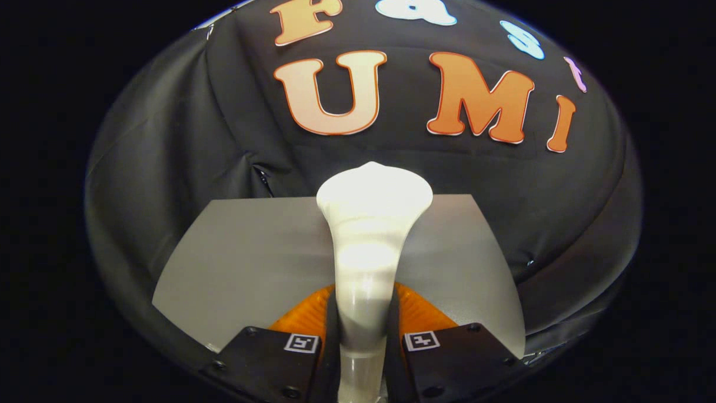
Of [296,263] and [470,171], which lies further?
[470,171]

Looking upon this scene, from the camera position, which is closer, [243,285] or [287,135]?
[243,285]

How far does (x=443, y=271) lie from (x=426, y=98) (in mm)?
510

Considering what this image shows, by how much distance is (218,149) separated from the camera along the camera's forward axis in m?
0.594

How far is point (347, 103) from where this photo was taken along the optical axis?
1.721ft

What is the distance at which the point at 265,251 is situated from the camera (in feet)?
0.681

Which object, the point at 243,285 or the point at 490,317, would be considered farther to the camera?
the point at 243,285

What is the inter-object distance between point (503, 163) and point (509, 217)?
0.912ft

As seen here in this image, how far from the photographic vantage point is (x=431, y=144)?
1.779 feet

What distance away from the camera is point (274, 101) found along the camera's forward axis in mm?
562

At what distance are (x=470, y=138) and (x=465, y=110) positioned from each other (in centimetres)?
10.5

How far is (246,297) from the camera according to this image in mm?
160

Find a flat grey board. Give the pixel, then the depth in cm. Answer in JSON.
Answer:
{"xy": [246, 255], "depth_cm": 20.5}

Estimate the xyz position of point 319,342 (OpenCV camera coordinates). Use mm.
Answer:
(-18, 70, 61)

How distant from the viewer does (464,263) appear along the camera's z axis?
0.175 m

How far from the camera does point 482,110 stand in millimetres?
415

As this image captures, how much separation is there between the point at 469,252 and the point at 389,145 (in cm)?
48.2

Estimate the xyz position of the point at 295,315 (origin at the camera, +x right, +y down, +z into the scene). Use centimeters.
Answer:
(-3.7, 7.4, 8.8)

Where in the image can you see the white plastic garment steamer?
[367, 249]
